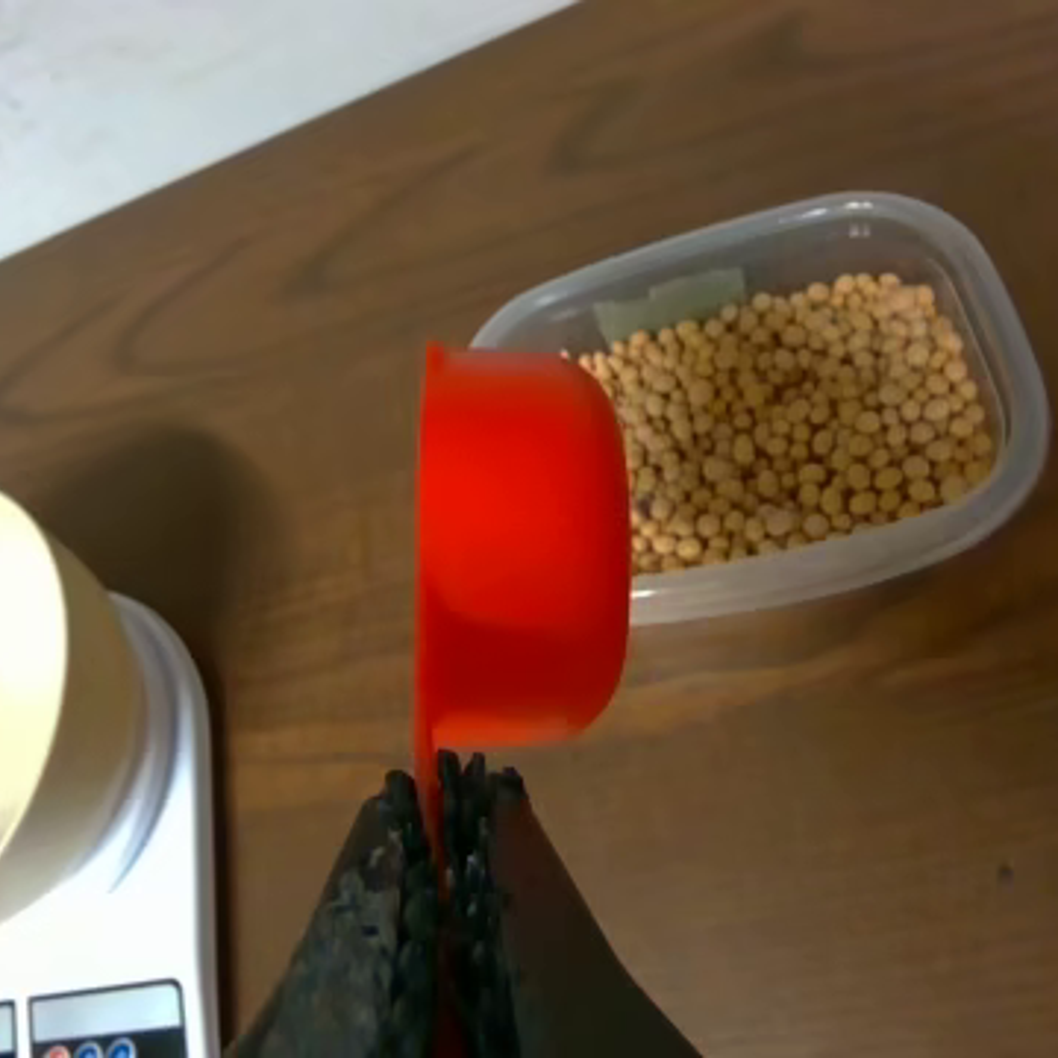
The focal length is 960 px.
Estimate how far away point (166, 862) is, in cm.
34.3
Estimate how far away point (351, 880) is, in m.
0.08
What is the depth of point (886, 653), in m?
0.30
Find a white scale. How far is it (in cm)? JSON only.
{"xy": [83, 983], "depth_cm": 34.1}
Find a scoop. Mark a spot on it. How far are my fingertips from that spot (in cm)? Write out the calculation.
Where the fingertips would meet: pixel (415, 873), depth ≈ 9.5 cm
Scoop: pixel (521, 636), depth ≈ 9.8 cm
Forward = object depth − fingertip depth = 9.8 − 9.5 = 0.3 cm
Right of the fingertips ≈ 1.1 cm
Down from the fingertips ≈ -2.3 cm
Total distance = √(forward² + right² + down²) = √(0.3² + 1.1² + (-2.3)²) = 2.6 cm
